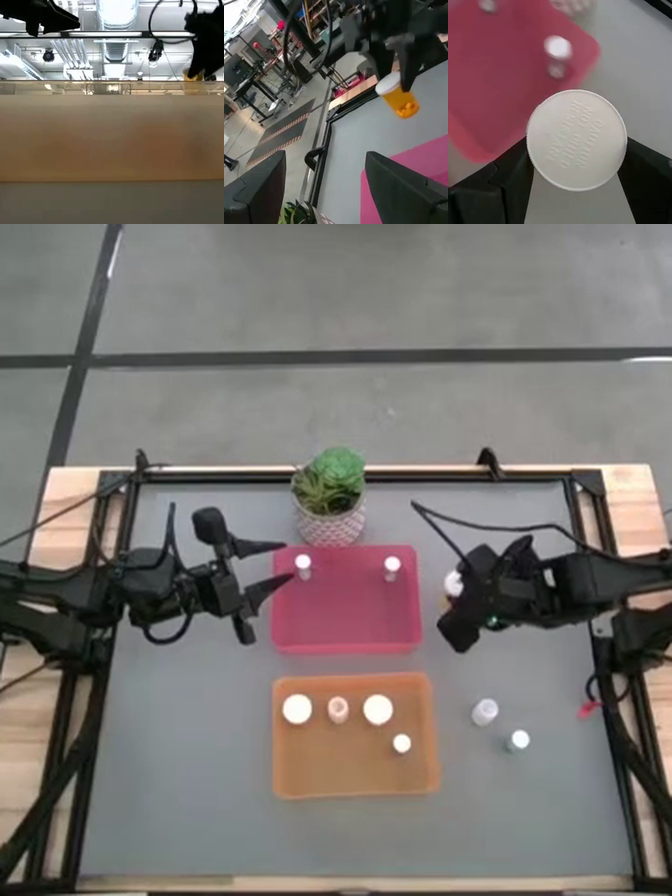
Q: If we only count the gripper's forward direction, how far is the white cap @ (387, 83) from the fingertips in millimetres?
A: ~247 mm.
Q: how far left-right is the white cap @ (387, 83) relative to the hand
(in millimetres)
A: 116 mm to the right.
